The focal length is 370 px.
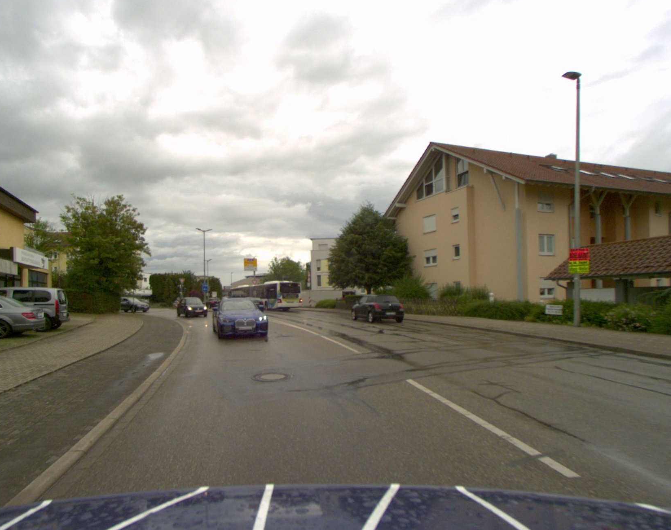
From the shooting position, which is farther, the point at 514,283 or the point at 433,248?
the point at 433,248

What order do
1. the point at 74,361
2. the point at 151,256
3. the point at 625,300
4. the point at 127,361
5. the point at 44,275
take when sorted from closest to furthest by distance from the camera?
the point at 74,361, the point at 127,361, the point at 625,300, the point at 44,275, the point at 151,256

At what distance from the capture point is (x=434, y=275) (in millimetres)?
31822

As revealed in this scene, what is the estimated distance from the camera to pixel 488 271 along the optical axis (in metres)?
28.2

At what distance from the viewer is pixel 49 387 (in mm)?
5882

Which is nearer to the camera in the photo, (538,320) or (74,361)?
(74,361)

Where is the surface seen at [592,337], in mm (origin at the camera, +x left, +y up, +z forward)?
(-7432, -2247, 12424)

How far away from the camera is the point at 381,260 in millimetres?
32324

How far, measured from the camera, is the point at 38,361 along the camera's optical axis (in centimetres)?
793

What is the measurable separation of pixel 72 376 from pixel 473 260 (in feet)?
88.3

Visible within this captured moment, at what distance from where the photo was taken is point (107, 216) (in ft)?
94.6

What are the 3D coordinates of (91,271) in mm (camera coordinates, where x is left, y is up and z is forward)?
(20143, -464, 27628)

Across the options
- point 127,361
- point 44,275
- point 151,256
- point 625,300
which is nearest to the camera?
point 127,361

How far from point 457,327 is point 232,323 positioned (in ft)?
32.6

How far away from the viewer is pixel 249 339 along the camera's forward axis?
1329 centimetres

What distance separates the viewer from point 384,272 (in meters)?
31.9

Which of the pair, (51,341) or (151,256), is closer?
(51,341)

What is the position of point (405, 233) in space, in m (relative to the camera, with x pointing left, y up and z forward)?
(-5.86, 2.64, 35.13)

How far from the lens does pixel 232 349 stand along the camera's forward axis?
10.7 m

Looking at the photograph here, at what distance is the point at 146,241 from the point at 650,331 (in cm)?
3334

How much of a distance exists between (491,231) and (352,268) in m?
10.3

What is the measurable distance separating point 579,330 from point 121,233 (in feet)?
102

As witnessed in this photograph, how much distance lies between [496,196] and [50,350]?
27.3 meters
